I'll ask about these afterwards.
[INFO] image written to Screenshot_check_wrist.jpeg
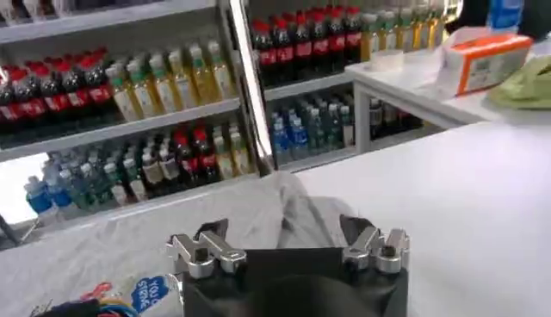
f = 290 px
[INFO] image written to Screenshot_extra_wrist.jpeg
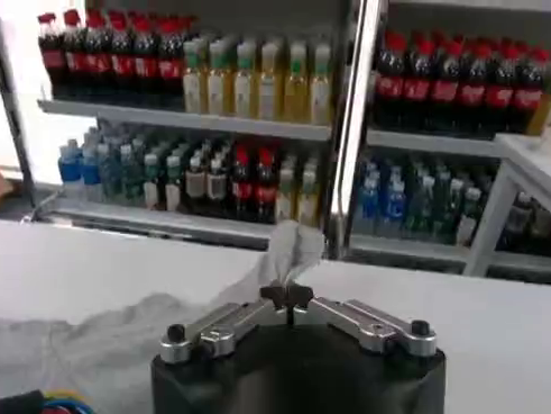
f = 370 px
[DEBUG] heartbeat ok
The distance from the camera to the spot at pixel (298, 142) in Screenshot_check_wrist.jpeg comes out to 1219mm.
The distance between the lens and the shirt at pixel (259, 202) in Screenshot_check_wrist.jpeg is 377mm.
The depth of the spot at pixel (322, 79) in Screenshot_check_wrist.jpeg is 1136mm.
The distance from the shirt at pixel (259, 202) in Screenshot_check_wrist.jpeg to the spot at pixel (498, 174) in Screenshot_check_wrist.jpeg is 304mm.
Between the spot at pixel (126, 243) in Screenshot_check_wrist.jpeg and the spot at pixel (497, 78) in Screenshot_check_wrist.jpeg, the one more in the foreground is the spot at pixel (126, 243) in Screenshot_check_wrist.jpeg.
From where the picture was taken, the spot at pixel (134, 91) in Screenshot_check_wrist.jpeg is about 1019mm away.
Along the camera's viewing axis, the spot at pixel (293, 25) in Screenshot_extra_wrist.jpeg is 1280mm out.
